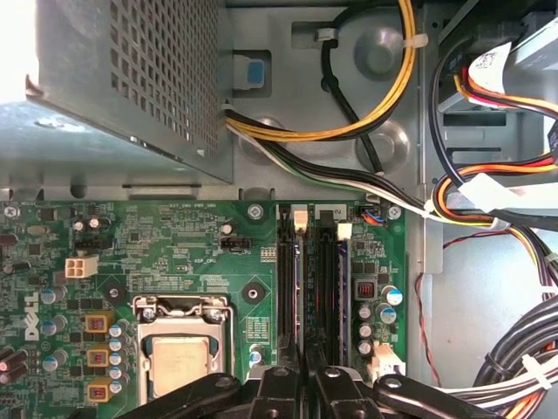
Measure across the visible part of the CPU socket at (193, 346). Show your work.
Real size ≈ 4.9 cm
Edges: (138, 350), (233, 344)
Size in pixels = √((233 − 138)² + (350 − 344)²) = 95 px
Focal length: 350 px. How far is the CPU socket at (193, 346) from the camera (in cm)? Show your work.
Distance = focal length × real size ÷ size in pixels = 350 × 4.9 ÷ 95 = 18.1 cm
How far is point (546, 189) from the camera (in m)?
0.098
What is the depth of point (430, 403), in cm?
8.8
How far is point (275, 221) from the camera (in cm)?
17.9
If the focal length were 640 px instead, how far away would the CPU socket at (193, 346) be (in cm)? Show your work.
Distance = focal length × real size ÷ size in pixels = 640 × 4.9 ÷ 95 = 33.0 cm
